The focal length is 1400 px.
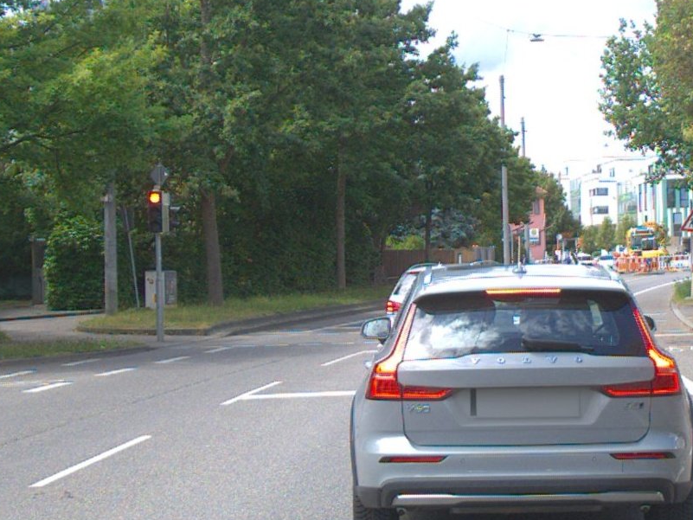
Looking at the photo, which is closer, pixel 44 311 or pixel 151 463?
pixel 151 463

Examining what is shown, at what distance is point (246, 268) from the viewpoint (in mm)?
52768

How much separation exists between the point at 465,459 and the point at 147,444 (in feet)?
21.5

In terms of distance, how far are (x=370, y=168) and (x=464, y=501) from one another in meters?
46.2

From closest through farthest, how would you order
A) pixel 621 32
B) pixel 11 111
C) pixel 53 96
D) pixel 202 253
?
pixel 53 96 < pixel 11 111 < pixel 621 32 < pixel 202 253

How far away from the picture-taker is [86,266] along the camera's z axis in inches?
1798

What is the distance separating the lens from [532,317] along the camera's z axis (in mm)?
8566

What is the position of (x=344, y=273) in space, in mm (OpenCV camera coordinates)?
(-64, 473, 51095)

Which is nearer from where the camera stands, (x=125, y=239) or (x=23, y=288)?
(x=125, y=239)

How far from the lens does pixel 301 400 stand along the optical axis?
16514 millimetres

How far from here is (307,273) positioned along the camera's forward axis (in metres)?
57.4

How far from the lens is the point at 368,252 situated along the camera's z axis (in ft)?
209

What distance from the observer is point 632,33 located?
42.0 meters

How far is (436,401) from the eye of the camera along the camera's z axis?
22.5 ft

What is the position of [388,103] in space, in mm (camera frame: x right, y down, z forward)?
(1505, -5251, 49199)

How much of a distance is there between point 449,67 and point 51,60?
83.1 ft

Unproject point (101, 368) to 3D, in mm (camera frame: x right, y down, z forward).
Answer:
(-4255, 1791, 24708)

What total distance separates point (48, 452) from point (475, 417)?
692cm

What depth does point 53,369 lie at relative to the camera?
24984 millimetres

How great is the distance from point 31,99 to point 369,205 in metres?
30.8

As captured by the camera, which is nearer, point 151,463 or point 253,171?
point 151,463

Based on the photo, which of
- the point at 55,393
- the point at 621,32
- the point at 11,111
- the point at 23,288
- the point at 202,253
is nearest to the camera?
the point at 55,393

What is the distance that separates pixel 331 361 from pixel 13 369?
5.87m
